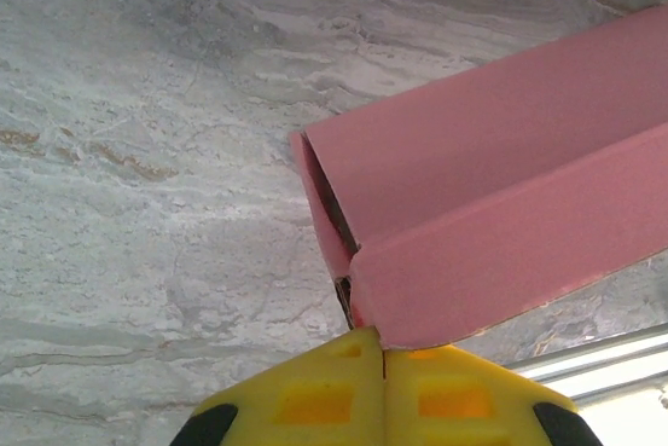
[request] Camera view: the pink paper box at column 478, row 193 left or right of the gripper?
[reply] right
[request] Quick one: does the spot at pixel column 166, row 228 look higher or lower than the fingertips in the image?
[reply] higher
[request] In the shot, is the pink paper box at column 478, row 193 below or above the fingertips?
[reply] above
